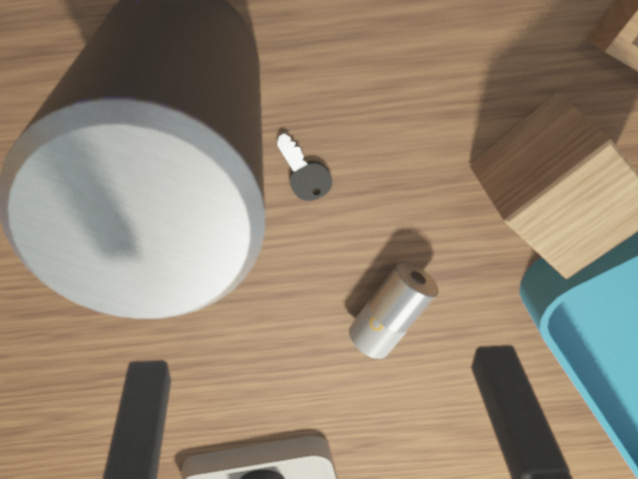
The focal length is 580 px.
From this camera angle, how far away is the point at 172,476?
0.413 meters

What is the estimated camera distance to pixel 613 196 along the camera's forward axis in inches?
9.40

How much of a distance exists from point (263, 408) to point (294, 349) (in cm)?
5.8

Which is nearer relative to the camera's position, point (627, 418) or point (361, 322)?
point (361, 322)

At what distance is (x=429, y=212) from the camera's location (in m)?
0.295

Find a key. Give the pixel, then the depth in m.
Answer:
(305, 172), 0.271 m

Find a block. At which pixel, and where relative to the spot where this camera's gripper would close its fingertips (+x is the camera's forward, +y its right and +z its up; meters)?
[565, 187], offset (0.088, 0.097, 0.052)

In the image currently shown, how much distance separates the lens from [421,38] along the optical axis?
0.242m

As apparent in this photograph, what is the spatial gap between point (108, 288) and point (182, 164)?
4.4 centimetres

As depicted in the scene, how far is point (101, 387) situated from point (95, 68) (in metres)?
0.261

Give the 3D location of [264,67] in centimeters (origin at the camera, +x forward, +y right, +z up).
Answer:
(24.2, -2.3, 7.3)

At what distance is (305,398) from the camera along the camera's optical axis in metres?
0.374

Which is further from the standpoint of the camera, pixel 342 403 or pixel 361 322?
pixel 342 403

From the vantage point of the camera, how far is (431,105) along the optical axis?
0.260m

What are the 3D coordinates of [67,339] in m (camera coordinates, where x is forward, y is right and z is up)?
(0.324, -0.145, -0.058)

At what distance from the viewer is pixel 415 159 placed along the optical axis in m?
0.276

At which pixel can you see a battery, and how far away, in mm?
(393, 309), 300 mm

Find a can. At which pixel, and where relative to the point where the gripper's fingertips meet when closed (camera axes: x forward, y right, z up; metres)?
(145, 164), offset (-0.016, -0.040, 0.049)

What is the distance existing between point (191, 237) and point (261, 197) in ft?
0.066

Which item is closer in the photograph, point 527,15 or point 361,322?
point 527,15

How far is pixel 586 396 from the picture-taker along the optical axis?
0.349 meters
